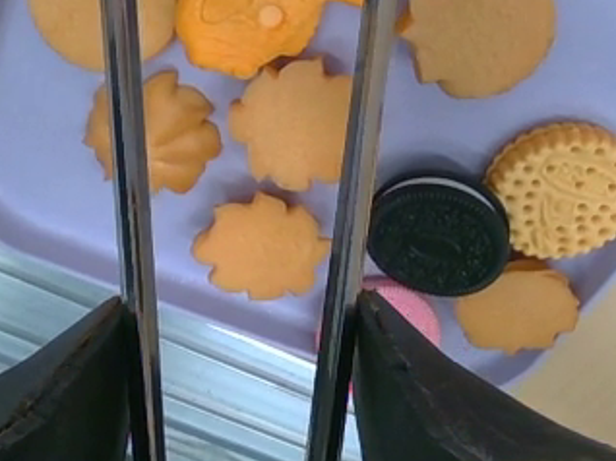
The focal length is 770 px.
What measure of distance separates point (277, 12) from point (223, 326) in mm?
123

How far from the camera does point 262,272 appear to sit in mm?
261

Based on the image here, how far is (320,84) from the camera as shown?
22.1 centimetres

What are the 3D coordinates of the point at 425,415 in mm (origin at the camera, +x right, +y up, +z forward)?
(13, -21, 87)

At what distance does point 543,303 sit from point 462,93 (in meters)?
0.085

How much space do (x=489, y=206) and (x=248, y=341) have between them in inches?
4.53

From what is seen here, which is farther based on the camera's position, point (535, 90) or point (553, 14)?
point (535, 90)

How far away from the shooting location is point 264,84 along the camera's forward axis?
0.220m

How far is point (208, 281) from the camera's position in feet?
0.908

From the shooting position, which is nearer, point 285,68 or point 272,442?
point 285,68

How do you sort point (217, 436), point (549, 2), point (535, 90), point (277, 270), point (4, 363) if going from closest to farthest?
point (549, 2)
point (535, 90)
point (277, 270)
point (4, 363)
point (217, 436)

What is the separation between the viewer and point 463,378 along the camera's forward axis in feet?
0.327

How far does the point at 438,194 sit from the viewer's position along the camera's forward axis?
23.8cm

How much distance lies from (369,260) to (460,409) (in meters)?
0.183

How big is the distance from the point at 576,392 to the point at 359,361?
0.684 ft

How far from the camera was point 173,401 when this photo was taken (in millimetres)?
322

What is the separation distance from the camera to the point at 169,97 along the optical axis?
0.231 meters

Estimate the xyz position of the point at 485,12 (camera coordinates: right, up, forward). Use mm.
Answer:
(47, 59, 207)

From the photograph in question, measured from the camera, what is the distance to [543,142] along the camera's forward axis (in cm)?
23.5

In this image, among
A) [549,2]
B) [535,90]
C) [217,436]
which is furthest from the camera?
[217,436]

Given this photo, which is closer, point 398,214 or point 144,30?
point 144,30

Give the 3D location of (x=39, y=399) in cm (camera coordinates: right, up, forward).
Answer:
(-3.2, -2.1, 9.1)

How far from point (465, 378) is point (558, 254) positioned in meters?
0.169
